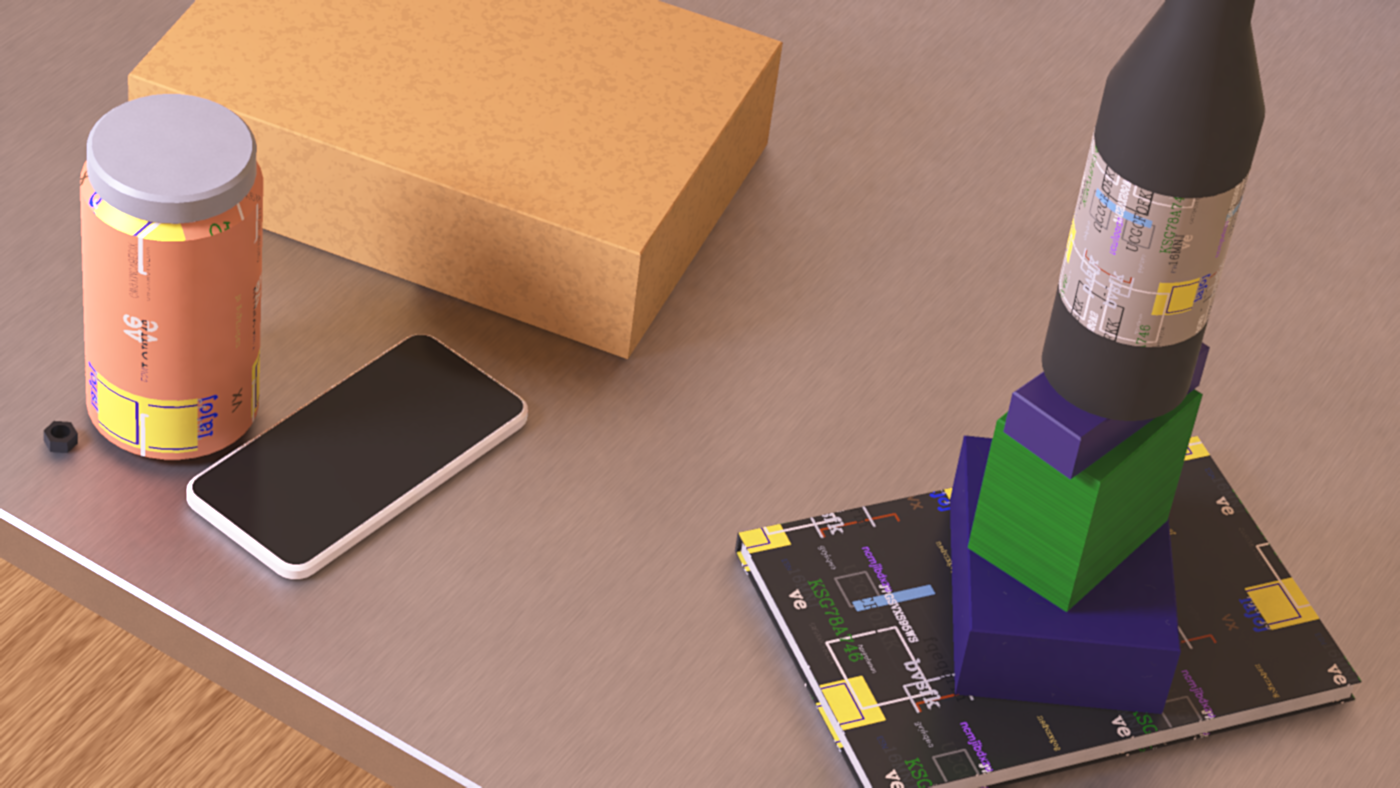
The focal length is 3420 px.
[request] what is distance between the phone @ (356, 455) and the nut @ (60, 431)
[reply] 0.13 m
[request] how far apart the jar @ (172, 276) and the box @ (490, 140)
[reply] 0.21 m
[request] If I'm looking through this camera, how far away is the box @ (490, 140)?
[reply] 1.56 m
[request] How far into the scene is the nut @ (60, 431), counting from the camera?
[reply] 1.48 m
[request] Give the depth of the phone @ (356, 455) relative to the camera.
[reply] 1.48 m
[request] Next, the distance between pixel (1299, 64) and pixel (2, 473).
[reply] 0.71 m
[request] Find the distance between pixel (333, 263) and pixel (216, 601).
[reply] 0.22 m
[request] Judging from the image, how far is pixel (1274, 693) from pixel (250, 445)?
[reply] 0.45 m
